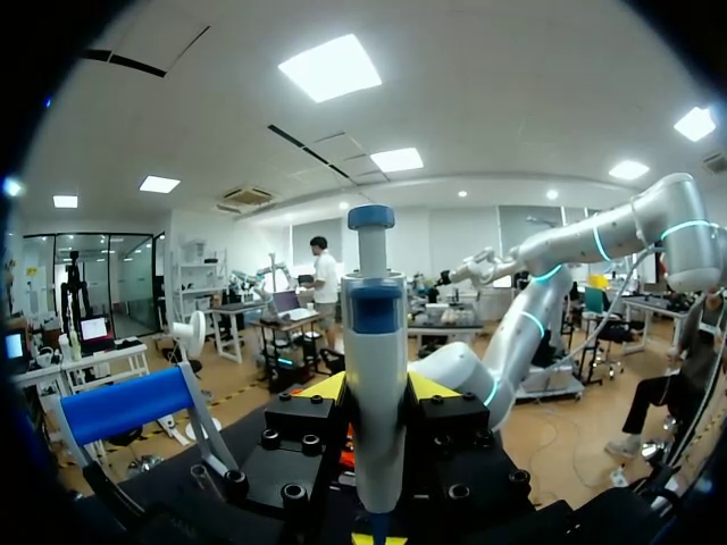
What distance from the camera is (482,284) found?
159.7 cm

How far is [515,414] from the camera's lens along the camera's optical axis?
4.795 ft

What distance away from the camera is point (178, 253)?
131.45 inches

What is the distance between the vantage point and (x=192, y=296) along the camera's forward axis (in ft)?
11.96

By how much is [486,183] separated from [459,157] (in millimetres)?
883

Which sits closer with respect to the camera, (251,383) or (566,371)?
(566,371)

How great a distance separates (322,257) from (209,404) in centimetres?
230.7

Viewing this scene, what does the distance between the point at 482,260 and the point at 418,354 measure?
47.83 inches

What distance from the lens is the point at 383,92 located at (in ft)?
5.09

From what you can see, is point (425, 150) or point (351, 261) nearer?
point (425, 150)

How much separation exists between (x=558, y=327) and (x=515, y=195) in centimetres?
301.2

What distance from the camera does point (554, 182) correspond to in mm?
2814

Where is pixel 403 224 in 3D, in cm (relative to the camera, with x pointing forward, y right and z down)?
(513.1, 62.6, -131.2)

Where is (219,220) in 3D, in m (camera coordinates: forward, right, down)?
(4.338, -3.380, -1.385)

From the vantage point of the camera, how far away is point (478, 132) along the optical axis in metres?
2.07

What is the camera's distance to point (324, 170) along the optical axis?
317.5cm

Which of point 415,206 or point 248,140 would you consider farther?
point 415,206
